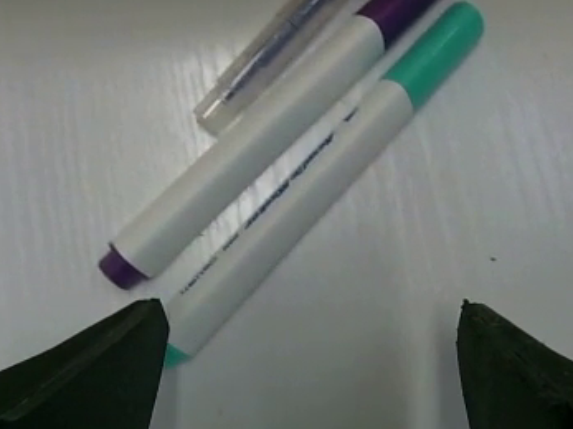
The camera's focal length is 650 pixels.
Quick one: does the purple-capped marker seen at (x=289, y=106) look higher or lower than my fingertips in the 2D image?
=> higher
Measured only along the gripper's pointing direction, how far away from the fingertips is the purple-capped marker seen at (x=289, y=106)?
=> 5.4 cm
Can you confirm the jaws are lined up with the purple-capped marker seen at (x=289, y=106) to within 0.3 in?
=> no
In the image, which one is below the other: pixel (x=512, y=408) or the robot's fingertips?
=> pixel (x=512, y=408)
